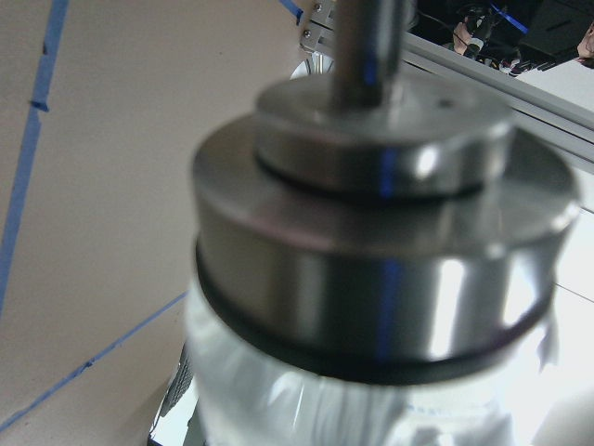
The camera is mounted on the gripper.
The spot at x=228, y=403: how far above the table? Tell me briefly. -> It's 15.8 cm up.
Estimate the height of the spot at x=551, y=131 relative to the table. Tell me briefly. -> Its height is 32.7 cm.
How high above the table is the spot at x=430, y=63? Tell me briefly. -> It's 16.6 cm up.
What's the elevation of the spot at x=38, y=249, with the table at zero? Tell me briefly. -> Its height is 0.0 cm.
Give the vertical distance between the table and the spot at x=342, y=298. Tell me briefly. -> Its height is 18.9 cm.
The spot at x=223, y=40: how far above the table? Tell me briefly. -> It's 0.0 cm up.
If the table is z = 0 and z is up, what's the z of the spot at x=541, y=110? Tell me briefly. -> Its height is 30.6 cm.
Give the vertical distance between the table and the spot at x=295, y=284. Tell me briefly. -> It's 16.2 cm up.
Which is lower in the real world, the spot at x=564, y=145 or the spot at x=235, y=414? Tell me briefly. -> It's the spot at x=235, y=414.
